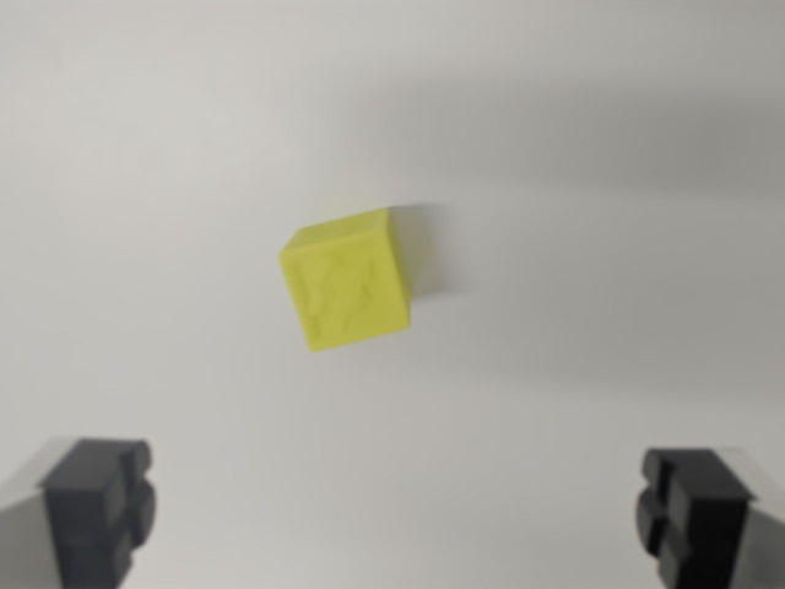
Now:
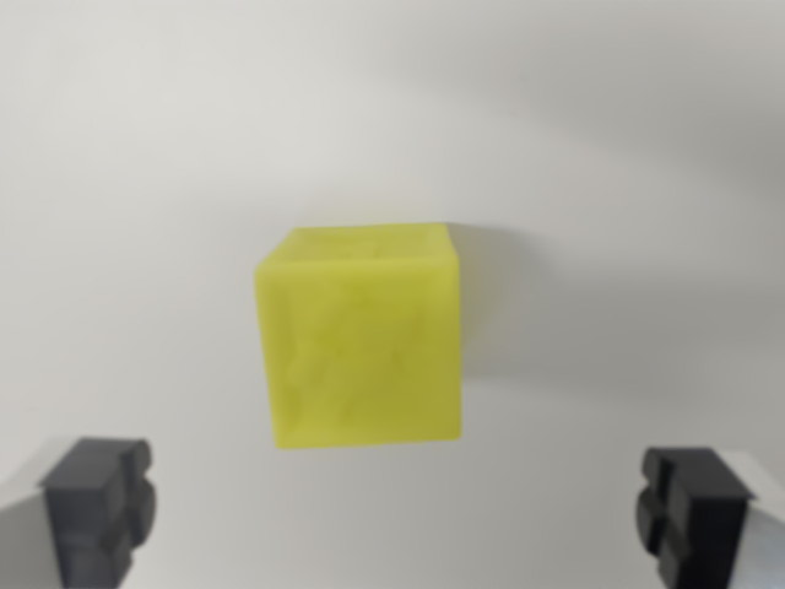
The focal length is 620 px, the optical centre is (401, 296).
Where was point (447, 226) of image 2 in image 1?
[388, 209]
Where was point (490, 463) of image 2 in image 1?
[450, 351]
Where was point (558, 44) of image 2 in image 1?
[431, 88]
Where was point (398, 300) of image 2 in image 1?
[358, 257]
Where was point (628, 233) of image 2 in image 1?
[501, 191]
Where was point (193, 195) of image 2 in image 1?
[236, 220]
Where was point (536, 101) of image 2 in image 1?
[426, 124]
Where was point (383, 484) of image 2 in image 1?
[387, 377]
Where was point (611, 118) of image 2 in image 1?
[473, 125]
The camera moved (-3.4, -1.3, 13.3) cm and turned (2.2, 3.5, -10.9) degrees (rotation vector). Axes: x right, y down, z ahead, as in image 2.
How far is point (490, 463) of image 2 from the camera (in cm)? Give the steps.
Same point in image 1: (450, 351)
Lens distortion: small
With the camera's turn undone = (450, 351) rotated by (-2.2, -3.5, 10.9) degrees = (399, 380)
Disparity in x = 399 - 490 = -91 px
Pixels from centre = 399 - 401 = -2 px
Depth = (focal length × move right - pixels from centre × move ahead) / disparity = (620 × (-3.4) - (-2) × 13.3) / (-91) = (-2108 - (-26.6)) / (-91) = -2081.4 / (-91) = 22.9 cm
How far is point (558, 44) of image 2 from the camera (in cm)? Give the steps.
Same point in image 1: (431, 88)
Lens distortion: small
With the camera's turn undone = (431, 88) rotated by (-2.2, -3.5, 10.9) degrees = (429, 120)
Disparity in x = 429 - 558 = -129 px
Pixels from centre = 429 - 401 = 28 px
Depth = (focal length × move right - pixels from centre × move ahead) / disparity = (620 × (-3.4) - 28 × 13.3) / (-129) = (-2108 - 372.4) / (-129) = -2480.4 / (-129) = 19.2 cm
